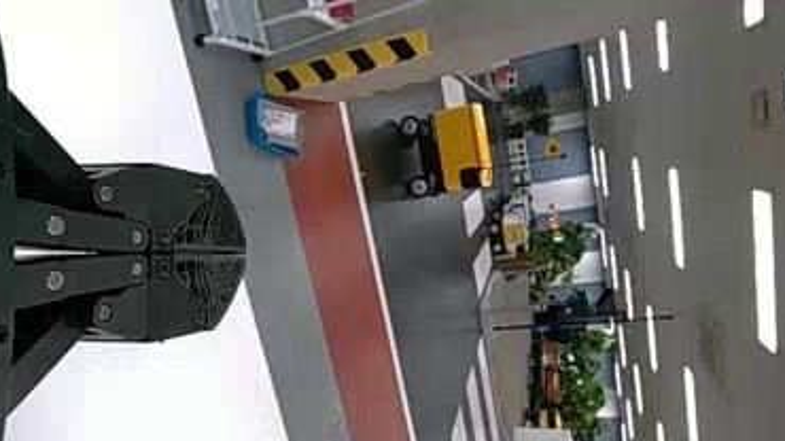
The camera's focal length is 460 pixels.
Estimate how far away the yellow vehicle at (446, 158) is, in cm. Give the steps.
Actual size ≈ 69.4 cm
Edges: (439, 111), (452, 190)
Size in the image = √((452 − 439)² + (190 − 111)²) = 80 px
Depth = focal length × actual size / size in the image = 460 × 69.4 / 80 = 399.1 cm
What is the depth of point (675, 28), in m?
4.914
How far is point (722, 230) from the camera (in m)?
4.325
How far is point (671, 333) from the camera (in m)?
6.858
